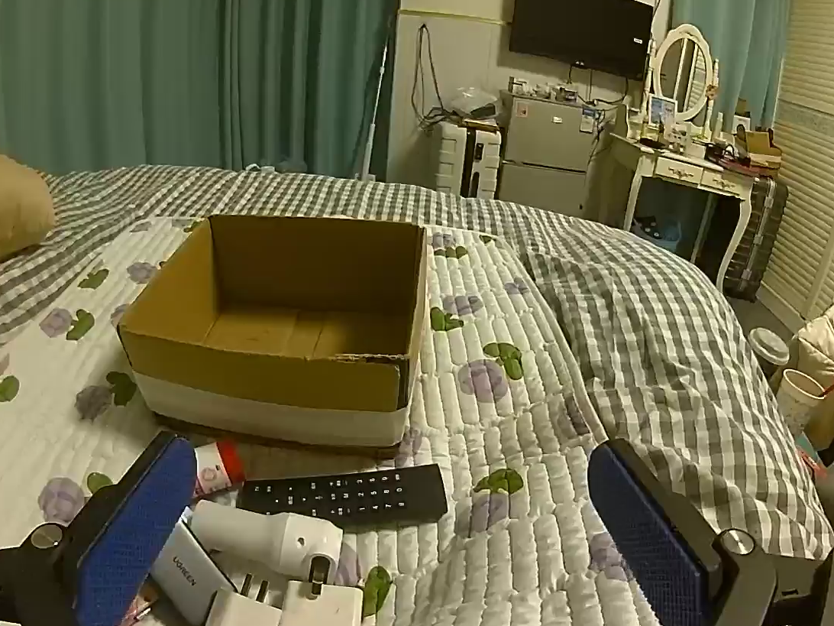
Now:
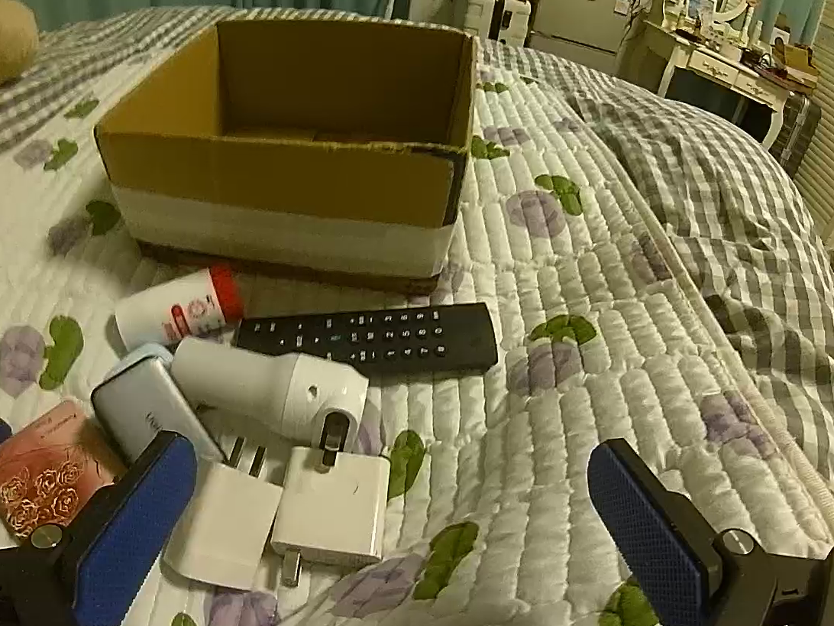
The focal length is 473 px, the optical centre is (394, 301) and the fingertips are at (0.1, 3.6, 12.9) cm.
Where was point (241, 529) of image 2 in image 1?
out of view
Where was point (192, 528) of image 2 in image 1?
out of view
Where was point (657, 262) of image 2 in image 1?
[578, 420]
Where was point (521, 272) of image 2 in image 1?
[469, 434]
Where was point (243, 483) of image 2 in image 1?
[252, 606]
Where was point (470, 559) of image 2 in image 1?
out of view
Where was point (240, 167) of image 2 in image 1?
[238, 369]
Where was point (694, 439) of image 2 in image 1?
[579, 568]
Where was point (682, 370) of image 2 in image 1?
[583, 513]
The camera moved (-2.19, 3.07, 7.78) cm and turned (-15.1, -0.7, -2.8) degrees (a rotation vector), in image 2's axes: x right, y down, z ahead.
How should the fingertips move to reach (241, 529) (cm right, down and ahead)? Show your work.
Match in image 1: out of view, so can't triangulate
Depth by eye: about 17.7 cm
Right of the camera: about -6.5 cm
Down from the camera: about 9.7 cm
From the fingertips = (right, down, depth) - fingertips = (-6.5, 9.7, 17.7) - (0.1, 3.6, 12.9) = (-6.6, 6.1, 4.8) cm
Between the fingers? no
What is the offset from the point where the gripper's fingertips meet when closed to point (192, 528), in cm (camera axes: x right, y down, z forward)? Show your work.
Match in image 1: out of view, so can't triangulate
Depth by eye: about 16.5 cm
Right of the camera: about -8.3 cm
Down from the camera: about 9.3 cm
From the fingertips = (right, down, depth) - fingertips = (-8.3, 9.3, 16.5) - (0.1, 3.6, 12.9) = (-8.4, 5.7, 3.6) cm
Between the fingers? no
